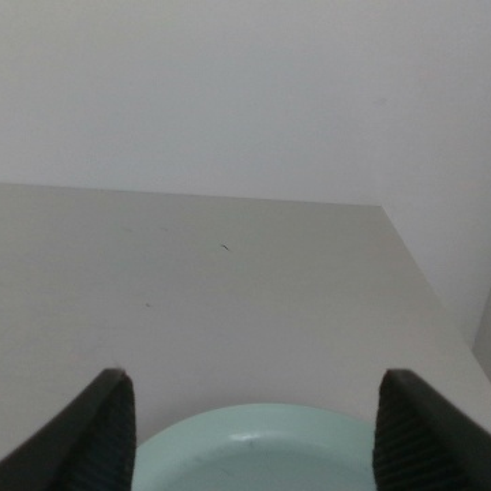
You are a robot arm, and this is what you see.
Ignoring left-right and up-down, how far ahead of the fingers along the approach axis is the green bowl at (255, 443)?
About 17.3 centimetres along the axis.
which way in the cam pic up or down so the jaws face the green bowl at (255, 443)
It has to go down to point at the green bowl at (255, 443).
